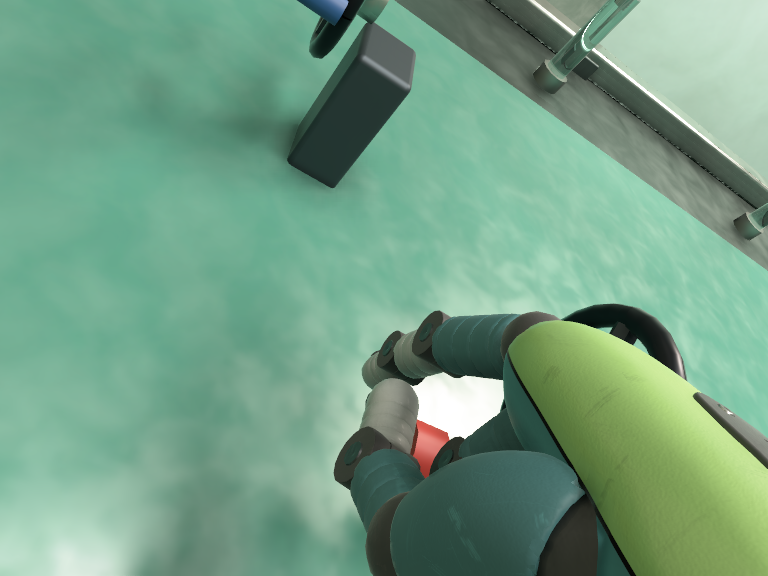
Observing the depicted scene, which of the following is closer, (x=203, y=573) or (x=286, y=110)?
(x=203, y=573)

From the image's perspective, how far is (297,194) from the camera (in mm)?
455

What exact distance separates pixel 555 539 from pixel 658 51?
10.160 feet

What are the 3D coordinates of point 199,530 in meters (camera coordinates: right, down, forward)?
(-0.089, 0.117, 0.290)

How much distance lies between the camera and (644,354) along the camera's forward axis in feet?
0.404

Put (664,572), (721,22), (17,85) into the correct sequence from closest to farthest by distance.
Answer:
(664,572) → (17,85) → (721,22)

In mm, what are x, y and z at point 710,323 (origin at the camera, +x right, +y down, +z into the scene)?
(409, 44, 756)

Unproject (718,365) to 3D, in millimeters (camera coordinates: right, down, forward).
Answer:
(391, 91, 705)

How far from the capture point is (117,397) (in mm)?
302

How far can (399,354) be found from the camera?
7.73 inches

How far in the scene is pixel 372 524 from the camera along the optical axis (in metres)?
0.130

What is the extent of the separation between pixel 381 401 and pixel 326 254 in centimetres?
27.6

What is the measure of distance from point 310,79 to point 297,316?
257 millimetres

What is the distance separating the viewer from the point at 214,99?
459 mm

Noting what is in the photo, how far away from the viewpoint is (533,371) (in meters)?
0.119

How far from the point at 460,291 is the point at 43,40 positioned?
0.348 metres

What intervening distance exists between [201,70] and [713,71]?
2939mm

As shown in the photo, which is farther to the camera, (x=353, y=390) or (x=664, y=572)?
(x=353, y=390)

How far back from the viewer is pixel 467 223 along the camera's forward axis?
0.565 meters

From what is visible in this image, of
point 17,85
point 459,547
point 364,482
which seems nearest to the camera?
point 459,547

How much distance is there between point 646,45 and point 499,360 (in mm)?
3012

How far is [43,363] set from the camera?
0.953ft

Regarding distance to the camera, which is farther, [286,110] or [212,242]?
[286,110]
